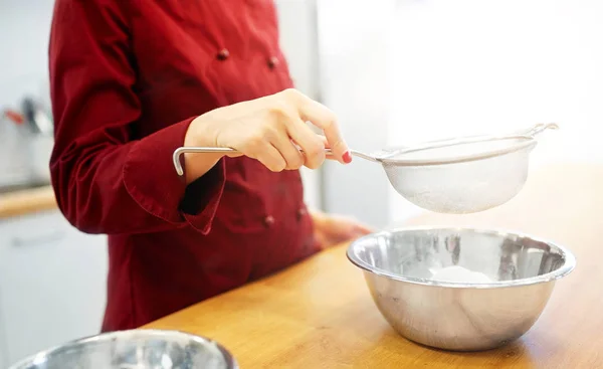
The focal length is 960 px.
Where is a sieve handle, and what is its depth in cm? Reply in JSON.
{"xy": [236, 151], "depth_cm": 78.4}
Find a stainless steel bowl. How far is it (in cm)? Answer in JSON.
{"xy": [460, 295], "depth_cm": 78.0}
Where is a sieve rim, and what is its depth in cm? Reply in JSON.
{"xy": [461, 158], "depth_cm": 85.4}
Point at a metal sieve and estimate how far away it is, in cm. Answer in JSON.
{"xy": [447, 169], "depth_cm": 86.1}
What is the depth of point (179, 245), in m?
1.009
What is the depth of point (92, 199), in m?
0.885
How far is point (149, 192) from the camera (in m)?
0.850
